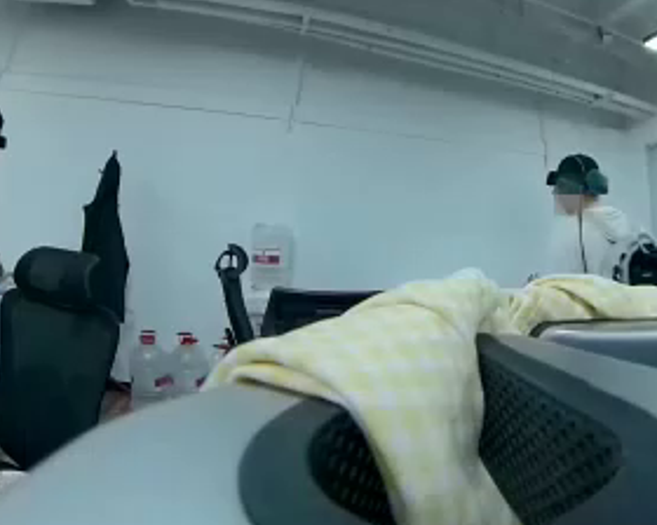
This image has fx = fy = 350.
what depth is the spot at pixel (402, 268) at Somewhere near 9 feet.
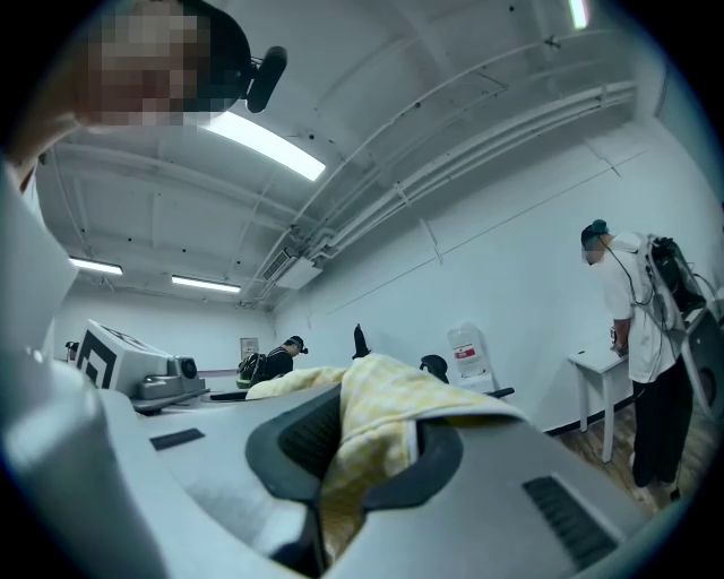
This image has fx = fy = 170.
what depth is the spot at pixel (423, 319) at Somewhere near 6 feet.
